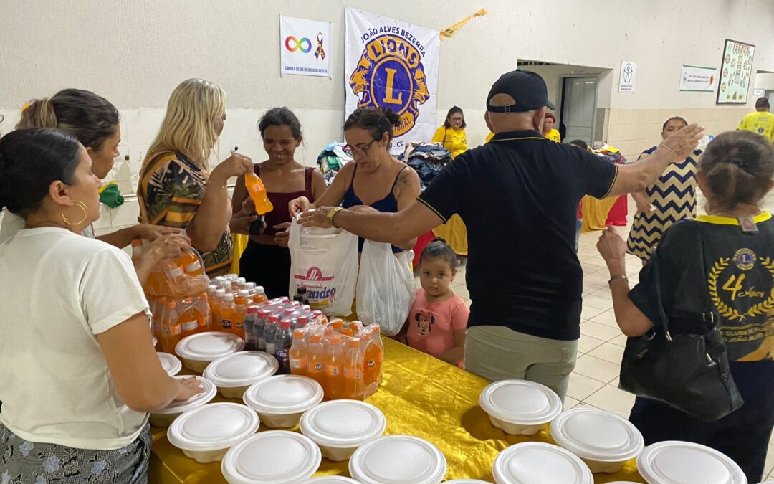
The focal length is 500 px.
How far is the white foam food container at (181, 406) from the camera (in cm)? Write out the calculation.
Opposite edges: (156, 426), (211, 382)
Actual size ≈ 20.4 cm
Apparent size = √((211 − 156)² + (426 − 382)²) = 70 px
Depth = focal length × actual size ÷ apparent size = 500 × 20.4 ÷ 70 = 145.7 cm
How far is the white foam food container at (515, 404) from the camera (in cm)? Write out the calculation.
Opposite edges: (480, 405), (562, 405)
Actual size ≈ 23.8 cm
Apparent size = 562 − 480 = 82 px
Depth = focal length × actual size ÷ apparent size = 500 × 23.8 ÷ 82 = 145.1 cm
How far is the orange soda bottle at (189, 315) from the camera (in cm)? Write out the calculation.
Opposite edges: (186, 297), (190, 334)
Actual size ≈ 14.0 cm
Apparent size = √((190 − 186)² + (334 − 297)²) = 37 px
Depth = focal length × actual size ÷ apparent size = 500 × 14.0 ÷ 37 = 189.2 cm
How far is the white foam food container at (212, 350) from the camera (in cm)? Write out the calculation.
Opposite edges: (184, 365), (236, 335)
Actual size ≈ 21.0 cm
Apparent size = √((236 − 184)² + (365 − 335)²) = 60 px
Depth = focal length × actual size ÷ apparent size = 500 × 21.0 ÷ 60 = 175.0 cm
